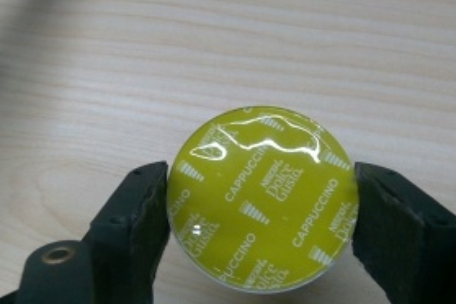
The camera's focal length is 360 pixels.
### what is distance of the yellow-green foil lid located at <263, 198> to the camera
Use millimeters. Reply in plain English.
Measured from the camera, the yellow-green foil lid located at <263, 198> is 83 millimeters away.

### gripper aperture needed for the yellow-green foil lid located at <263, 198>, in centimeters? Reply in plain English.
A grasp on the yellow-green foil lid located at <263, 198> requires a jaw opening of about 4.7 centimeters.

